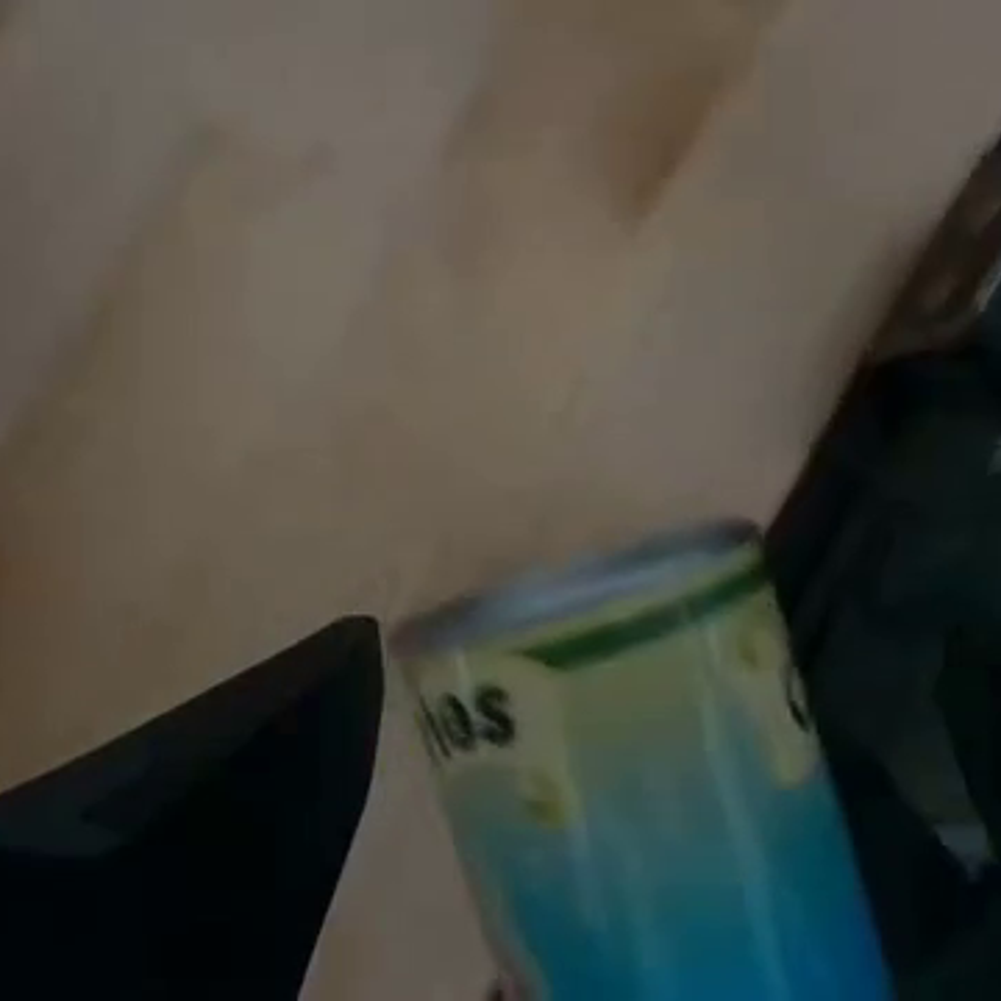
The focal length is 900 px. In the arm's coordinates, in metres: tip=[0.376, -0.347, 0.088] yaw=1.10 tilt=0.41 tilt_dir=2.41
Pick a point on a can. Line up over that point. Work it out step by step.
Can: pixel (601, 677)
Where the gripper would land: (633, 639)
Offset right in the image ≈ -0.005 m
Offset up in the image ≈ -0.006 m
Image right, in the arm's axes = (cos(yaw), sin(yaw)) = (cos(1.10), sin(1.10)) = (0.454, 0.891)
Image up, in the arm's axes = (-sin(yaw), cos(yaw)) = (-0.891, 0.454)
Move = offset right × image right + offset up × image up = -0.005 × (0.454, 0.891) + (-0.006) × (-0.891, 0.454) = (0.003, -0.007) m
New position = tip + move = (0.376, -0.347) + (0.003, -0.007) = (0.379, -0.354) m
Length of the move = √(0.003² + (-0.007)²) = 0.008 m
Lined up before the move (within 0.02 m)? 0.008 < 0.02, so yes
